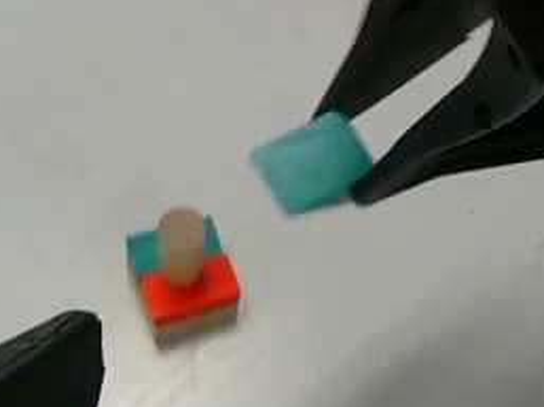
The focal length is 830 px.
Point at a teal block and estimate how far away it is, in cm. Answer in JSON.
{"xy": [314, 162], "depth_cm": 27.6}
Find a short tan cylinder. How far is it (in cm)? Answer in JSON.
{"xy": [183, 232], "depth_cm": 41.9}
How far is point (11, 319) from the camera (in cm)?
46.3
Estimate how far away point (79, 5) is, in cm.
56.3
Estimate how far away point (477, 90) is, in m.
0.23
